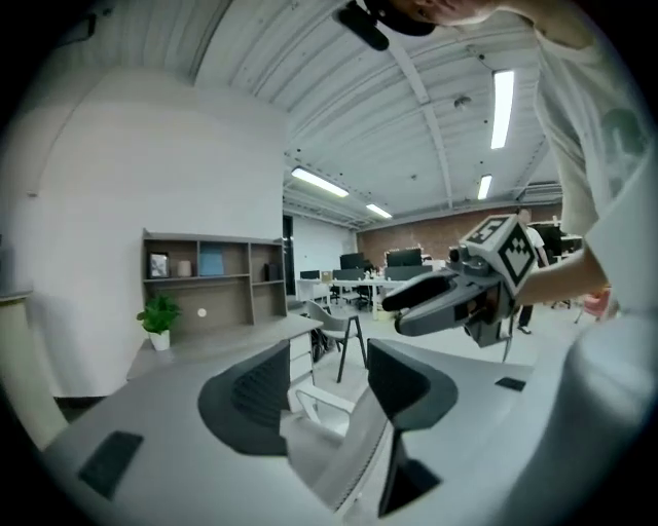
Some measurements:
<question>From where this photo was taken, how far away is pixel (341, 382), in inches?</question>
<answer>48.7 in</answer>
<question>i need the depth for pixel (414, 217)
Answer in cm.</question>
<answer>469.5 cm</answer>
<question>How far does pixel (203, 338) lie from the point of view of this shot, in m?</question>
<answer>0.683 m</answer>
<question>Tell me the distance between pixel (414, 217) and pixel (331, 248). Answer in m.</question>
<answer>3.040 m</answer>
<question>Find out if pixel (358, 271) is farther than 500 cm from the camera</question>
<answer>no</answer>
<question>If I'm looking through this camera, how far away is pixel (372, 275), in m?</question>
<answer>2.991 m</answer>
